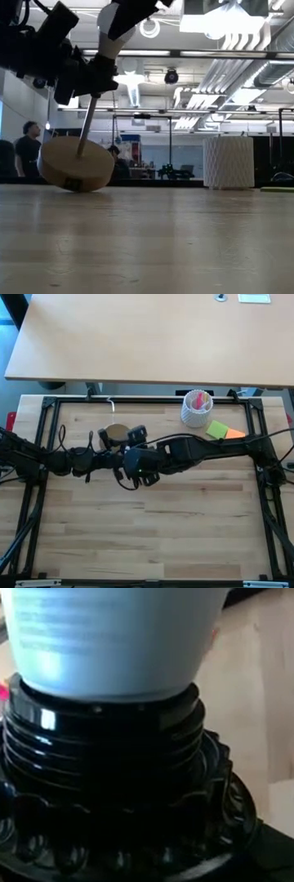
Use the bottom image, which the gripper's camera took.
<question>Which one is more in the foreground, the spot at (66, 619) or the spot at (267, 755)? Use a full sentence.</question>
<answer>Of the spot at (66, 619) and the spot at (267, 755), the shallower in depth is the spot at (66, 619).</answer>
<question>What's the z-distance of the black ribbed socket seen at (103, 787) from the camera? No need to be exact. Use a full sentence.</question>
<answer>The z-distance from the camera to the black ribbed socket seen at (103, 787) is 69mm.</answer>
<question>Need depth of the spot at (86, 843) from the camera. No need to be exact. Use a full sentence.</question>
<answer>The camera's distance to the spot at (86, 843) comes out to 68mm.</answer>
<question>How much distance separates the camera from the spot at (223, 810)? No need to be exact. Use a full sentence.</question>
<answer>Relative to the camera, the spot at (223, 810) sits at a depth of 79mm.</answer>
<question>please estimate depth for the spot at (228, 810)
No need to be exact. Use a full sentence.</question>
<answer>The picture puts the spot at (228, 810) at a depth of 80mm.</answer>
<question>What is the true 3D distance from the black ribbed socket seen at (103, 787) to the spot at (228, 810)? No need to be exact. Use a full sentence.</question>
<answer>The Euclidean distance from the black ribbed socket seen at (103, 787) to the spot at (228, 810) measures 25mm.</answer>
